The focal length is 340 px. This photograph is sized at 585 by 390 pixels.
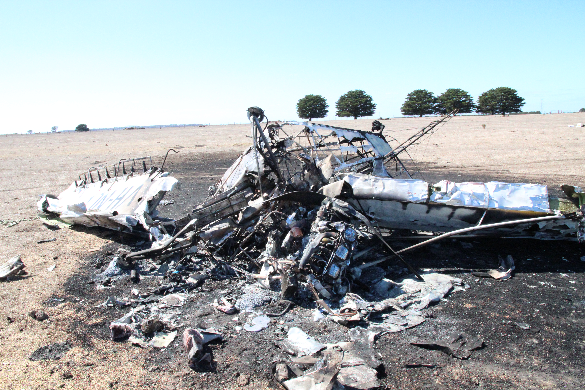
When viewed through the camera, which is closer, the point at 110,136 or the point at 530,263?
the point at 530,263

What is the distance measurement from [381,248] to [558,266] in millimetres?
2938

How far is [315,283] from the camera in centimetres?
496

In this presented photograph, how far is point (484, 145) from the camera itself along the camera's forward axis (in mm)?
20078

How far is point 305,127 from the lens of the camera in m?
7.57

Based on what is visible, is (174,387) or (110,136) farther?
(110,136)

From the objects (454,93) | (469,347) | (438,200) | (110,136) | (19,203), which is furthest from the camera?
(454,93)

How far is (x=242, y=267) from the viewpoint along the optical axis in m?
6.21

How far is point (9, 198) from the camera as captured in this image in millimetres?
12586

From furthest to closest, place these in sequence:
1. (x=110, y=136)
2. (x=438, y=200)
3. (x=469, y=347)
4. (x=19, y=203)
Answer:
(x=110, y=136) > (x=19, y=203) > (x=438, y=200) > (x=469, y=347)

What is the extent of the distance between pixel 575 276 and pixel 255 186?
5716 millimetres

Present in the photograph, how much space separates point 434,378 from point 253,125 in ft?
16.0

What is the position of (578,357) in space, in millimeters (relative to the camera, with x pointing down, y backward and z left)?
(1757, -3707, -3093)

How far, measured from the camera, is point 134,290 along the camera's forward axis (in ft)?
18.4

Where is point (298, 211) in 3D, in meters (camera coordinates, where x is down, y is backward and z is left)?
(0.30, -6.13, -0.11)

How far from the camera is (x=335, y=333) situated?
4262mm

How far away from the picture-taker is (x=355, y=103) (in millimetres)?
63312

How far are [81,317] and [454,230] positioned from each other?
584 cm

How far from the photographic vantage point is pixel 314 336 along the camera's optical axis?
4.20 metres

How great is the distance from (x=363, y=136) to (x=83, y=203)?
7.02m

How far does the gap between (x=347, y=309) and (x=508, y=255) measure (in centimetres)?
359

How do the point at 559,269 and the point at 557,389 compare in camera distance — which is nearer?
the point at 557,389

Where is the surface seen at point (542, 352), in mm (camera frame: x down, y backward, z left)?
(1754, -3814, -2789)
